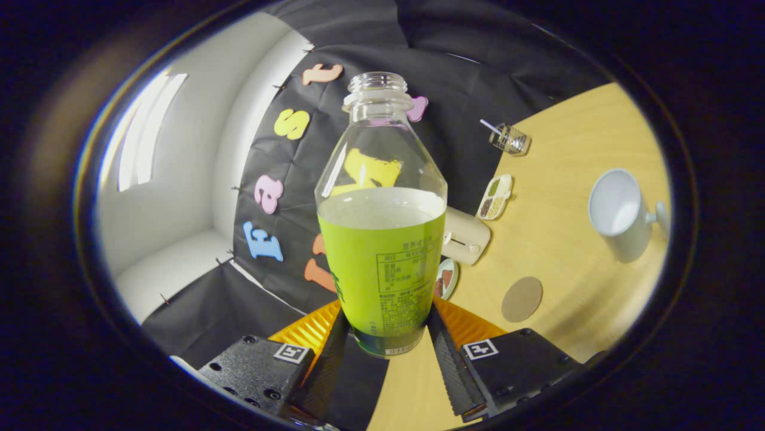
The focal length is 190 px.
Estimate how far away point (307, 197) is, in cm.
89.6
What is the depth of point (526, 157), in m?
0.480
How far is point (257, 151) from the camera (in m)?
0.881
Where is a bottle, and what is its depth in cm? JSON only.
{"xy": [381, 186], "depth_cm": 7.7}
